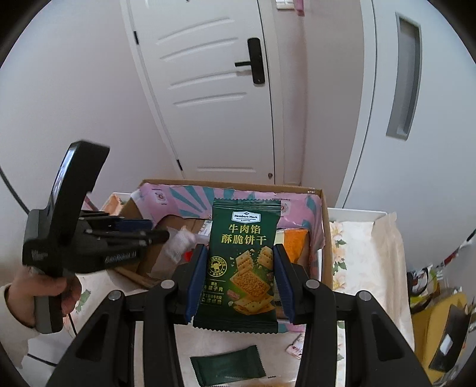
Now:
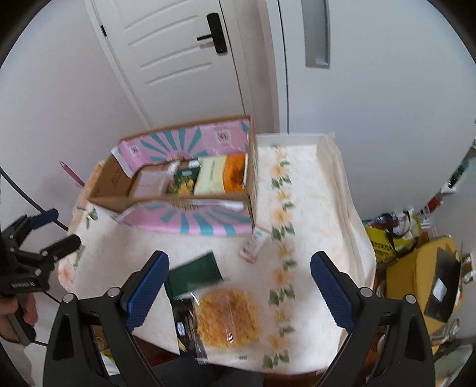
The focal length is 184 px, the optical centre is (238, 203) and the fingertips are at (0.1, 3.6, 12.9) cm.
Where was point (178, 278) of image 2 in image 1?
[214, 369]
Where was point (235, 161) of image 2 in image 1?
[295, 239]
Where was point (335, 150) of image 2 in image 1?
[396, 235]
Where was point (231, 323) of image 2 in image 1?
out of view
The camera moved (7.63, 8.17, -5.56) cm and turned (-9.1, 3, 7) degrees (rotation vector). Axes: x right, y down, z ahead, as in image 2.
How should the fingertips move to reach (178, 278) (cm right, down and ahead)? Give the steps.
In image 1: (214, 369)
Lens distortion: too large to triangulate
Depth ≈ 26.0 cm
Right of the camera ≈ -9.3 cm
Down from the camera ≈ 11.8 cm
From the fingertips = (right, down, depth) − fingertips = (-9.3, 11.8, 26.0) − (0.1, 3.6, 12.9) = (-9.4, 8.2, 13.1) cm
Would the fingertips close on that exact spot? no
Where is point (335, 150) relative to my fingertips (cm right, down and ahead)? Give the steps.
In image 1: (396, 235)
Lens distortion: too large to triangulate
Depth ≈ 28.0 cm
Right of the camera ≈ 17.0 cm
Down from the camera ≈ -9.3 cm
From the fingertips = (right, down, depth) − fingertips = (17.0, -9.3, 28.0) − (0.1, 3.6, 12.9) = (16.9, -12.9, 15.1) cm
Would the fingertips close on that exact spot? no
